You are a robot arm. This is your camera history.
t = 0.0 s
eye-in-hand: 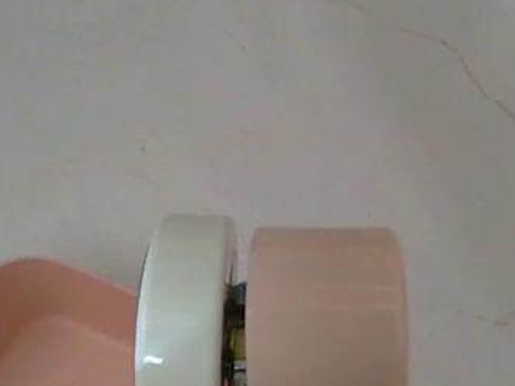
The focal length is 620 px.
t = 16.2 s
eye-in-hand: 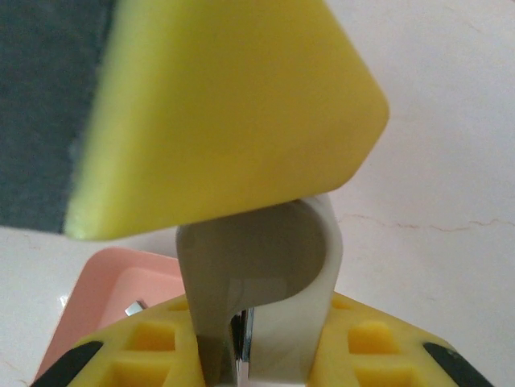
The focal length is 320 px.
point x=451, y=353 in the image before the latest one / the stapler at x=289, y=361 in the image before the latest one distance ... 21.7 centimeters
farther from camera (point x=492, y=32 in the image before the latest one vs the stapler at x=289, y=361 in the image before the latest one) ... point x=492, y=32 in the image before the latest one
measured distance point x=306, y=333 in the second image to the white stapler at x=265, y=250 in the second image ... 2.3 centimeters
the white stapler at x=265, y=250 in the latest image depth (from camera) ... 5.5 centimeters
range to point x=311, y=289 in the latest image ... 5.8 centimeters
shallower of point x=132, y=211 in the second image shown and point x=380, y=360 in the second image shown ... point x=132, y=211 in the second image shown
